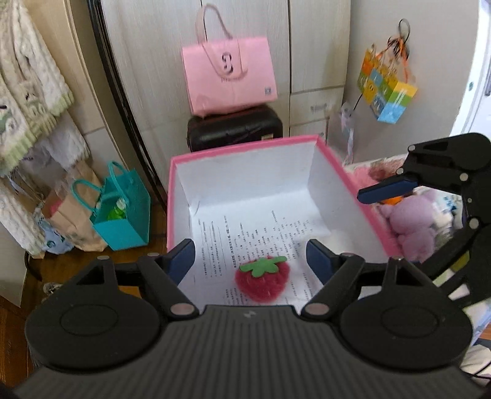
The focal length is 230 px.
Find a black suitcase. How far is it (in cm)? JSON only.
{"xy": [260, 122], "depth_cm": 81.0}
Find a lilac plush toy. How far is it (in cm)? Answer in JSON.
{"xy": [410, 218], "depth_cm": 28.2}
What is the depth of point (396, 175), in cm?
16.5
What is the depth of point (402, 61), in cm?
61.8
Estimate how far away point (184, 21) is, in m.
0.634
